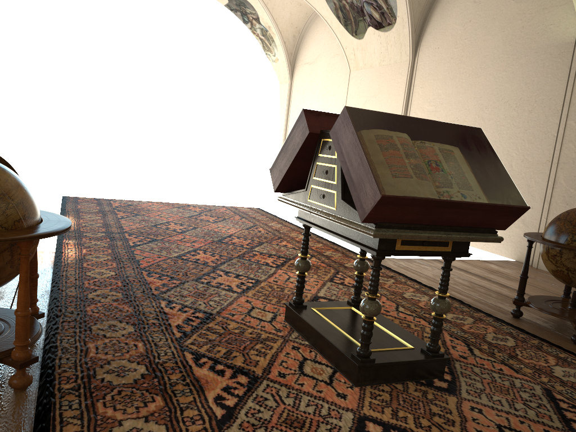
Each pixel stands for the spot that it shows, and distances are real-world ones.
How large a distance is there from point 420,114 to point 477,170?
9428 millimetres

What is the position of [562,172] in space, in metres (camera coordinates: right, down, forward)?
(4.79, -0.94, 8.71)

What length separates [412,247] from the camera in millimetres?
3497

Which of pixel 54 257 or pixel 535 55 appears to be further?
pixel 535 55

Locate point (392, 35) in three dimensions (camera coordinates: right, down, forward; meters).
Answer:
(2.74, -5.00, 13.11)

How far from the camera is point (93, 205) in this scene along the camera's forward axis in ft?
33.5

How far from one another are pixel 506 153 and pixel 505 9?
295cm

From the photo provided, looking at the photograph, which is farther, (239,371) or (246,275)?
(246,275)

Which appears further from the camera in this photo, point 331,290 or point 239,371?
point 331,290

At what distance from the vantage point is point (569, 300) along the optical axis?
5926mm

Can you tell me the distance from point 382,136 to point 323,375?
5.82 ft

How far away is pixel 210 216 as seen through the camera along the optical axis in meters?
10.5

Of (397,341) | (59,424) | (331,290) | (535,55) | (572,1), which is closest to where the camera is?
(59,424)

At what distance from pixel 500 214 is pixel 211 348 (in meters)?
2.37

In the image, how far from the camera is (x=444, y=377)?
3.87 m

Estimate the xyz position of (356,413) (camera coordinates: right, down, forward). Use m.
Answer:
(0.44, 1.20, 3.19)

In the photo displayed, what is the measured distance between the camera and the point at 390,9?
41.5 ft

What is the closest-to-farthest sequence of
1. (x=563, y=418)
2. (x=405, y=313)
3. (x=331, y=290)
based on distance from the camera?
(x=563, y=418), (x=405, y=313), (x=331, y=290)

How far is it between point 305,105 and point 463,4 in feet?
26.5

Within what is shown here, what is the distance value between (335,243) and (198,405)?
6192 millimetres

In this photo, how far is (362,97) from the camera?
583 inches

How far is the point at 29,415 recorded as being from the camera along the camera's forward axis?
2799mm

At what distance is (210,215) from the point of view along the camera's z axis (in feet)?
34.8
